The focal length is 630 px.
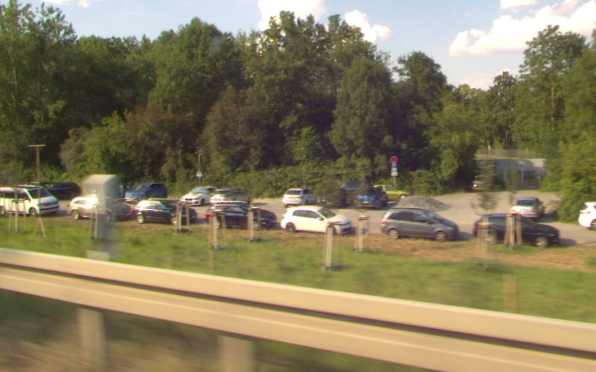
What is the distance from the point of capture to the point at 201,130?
2712 inches

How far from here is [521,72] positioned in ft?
207

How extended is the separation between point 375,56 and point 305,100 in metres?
9.58

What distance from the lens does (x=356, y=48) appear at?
68.9m

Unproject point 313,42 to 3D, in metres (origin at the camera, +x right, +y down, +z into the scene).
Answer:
(1.85, -16.41, 74.35)

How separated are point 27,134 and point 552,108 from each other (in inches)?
2146

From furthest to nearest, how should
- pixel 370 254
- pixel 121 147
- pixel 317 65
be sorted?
pixel 317 65
pixel 121 147
pixel 370 254

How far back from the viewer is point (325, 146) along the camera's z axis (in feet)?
209

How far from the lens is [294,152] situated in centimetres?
6280

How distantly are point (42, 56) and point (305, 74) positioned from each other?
2950 cm

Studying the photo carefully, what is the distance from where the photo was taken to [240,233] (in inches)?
1501

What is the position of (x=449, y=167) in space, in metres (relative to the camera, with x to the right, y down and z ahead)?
(14.85, -1.74, 60.26)

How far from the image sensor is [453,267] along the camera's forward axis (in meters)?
24.9

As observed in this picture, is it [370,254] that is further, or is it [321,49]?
[321,49]

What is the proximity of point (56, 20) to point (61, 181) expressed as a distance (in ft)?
60.9

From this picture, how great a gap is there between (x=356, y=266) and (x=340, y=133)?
120 feet

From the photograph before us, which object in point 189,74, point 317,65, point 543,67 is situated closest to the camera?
point 543,67

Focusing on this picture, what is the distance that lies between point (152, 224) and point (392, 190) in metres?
21.3

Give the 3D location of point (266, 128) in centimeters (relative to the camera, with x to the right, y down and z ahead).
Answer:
(-300, -553, 6305)

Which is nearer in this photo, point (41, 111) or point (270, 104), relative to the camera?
point (270, 104)

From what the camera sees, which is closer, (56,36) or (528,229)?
(528,229)

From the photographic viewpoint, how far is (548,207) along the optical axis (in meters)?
48.3

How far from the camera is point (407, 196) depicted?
52.8 metres
